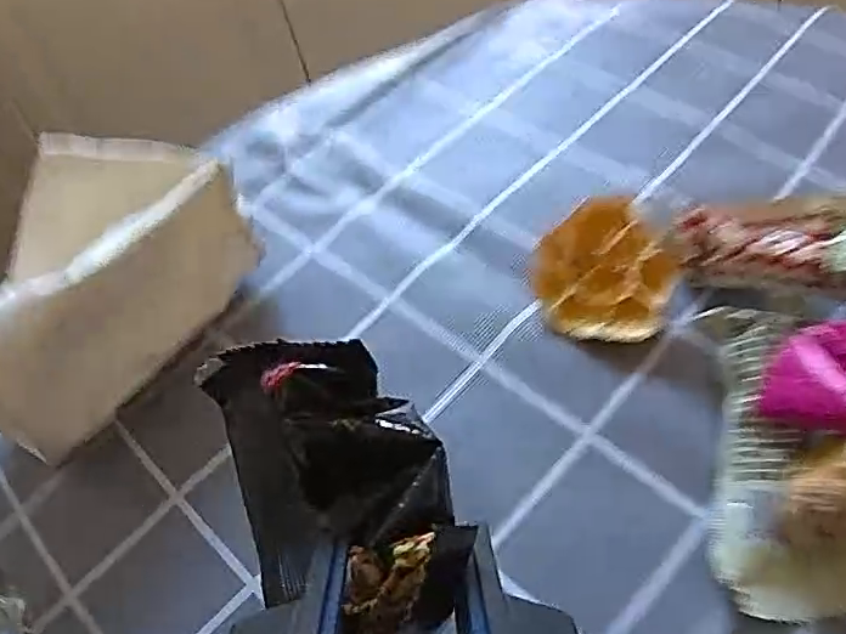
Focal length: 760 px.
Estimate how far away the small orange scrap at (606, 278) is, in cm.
20.1
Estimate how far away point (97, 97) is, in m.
1.037
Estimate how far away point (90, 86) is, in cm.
101.6
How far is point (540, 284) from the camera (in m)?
0.194
